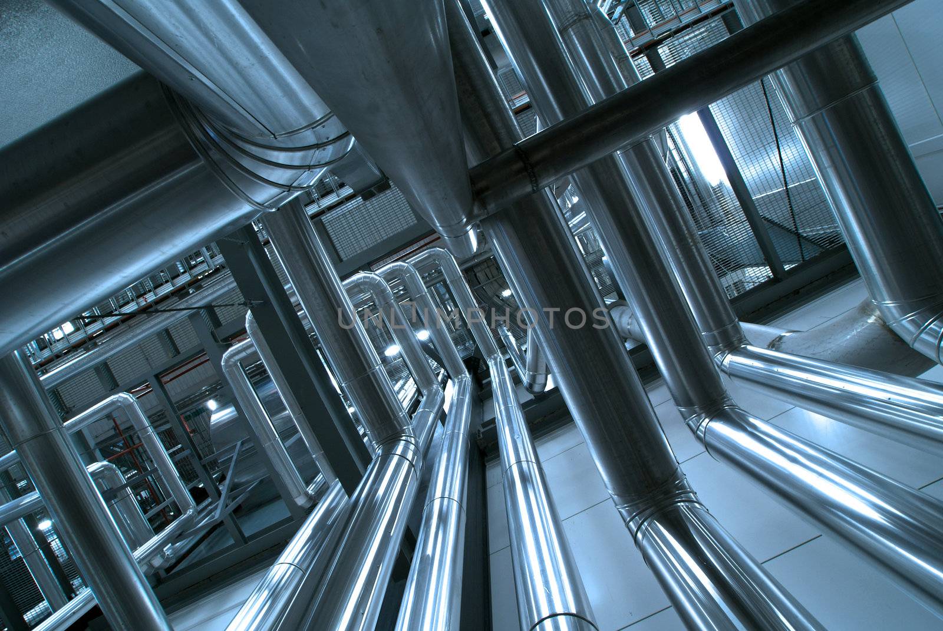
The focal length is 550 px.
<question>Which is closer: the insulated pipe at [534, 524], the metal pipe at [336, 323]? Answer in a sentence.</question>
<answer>The insulated pipe sits closer.</answer>
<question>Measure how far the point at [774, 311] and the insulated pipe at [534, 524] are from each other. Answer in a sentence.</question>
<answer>It's about 3.72 m.</answer>
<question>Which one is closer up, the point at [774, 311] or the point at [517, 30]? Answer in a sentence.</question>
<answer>I'd say the point at [517, 30].</answer>
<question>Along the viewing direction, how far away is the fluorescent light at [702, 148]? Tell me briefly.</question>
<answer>Roughly 4.82 m from the viewpoint.</answer>
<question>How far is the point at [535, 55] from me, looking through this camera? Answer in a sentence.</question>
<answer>That's 1.90 m.</answer>
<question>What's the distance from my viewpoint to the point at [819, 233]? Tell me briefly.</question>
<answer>Roughly 4.84 m from the viewpoint.</answer>
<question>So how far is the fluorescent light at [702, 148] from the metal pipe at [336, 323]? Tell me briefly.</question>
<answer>approx 3.74 m</answer>
